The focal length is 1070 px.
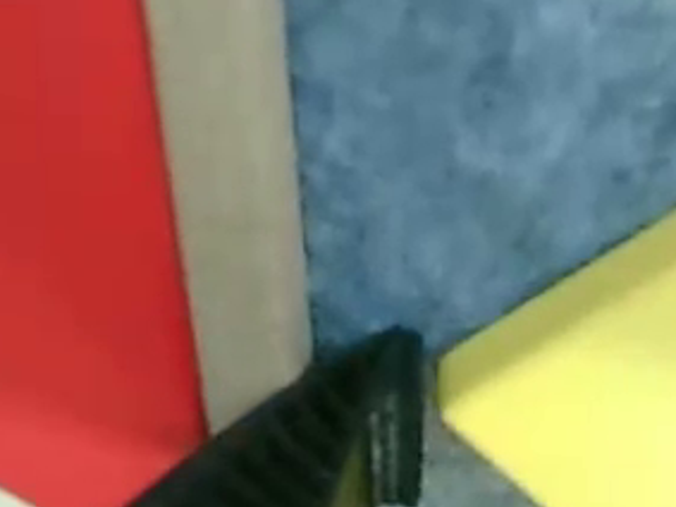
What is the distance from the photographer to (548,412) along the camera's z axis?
0.358ft

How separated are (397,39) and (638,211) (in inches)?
1.18

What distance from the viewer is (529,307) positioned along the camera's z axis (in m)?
0.11

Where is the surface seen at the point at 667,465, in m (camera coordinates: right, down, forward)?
(0.034, 0.022, 0.112)

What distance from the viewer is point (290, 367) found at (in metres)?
0.11

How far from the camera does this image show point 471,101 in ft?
0.32

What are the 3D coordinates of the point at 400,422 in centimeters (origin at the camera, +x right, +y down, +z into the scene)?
(0.6, 1.7, 11.1)

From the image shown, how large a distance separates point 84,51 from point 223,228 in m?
0.02

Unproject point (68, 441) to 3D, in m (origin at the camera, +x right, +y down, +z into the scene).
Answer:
(-0.027, 0.019, 0.117)

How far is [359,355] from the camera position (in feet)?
0.37

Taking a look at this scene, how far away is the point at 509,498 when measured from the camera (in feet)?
0.43

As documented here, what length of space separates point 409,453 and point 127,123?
44 millimetres

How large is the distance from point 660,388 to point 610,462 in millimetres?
11

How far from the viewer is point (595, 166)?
10.1 cm

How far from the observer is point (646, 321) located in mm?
101

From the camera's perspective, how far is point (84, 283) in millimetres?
105

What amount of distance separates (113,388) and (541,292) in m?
0.04
